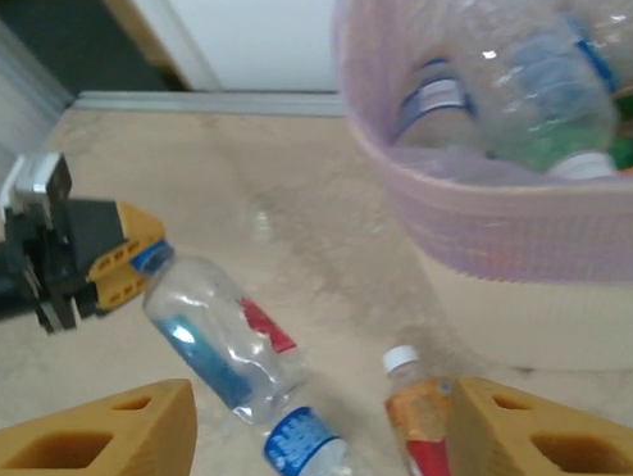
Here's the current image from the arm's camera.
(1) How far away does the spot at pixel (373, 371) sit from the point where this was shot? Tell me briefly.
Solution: I'd say 18.8 inches.
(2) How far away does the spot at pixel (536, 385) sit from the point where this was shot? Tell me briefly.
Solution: I'd say 16.9 inches.
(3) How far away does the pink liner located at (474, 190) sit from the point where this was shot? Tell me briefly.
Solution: I'd say 7.5 inches.
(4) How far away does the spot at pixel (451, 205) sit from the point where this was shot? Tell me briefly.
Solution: I'd say 8.2 inches.
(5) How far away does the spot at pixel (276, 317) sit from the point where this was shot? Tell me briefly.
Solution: I'd say 21.2 inches.
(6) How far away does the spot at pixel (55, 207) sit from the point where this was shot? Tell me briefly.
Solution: I'd say 14.4 inches.
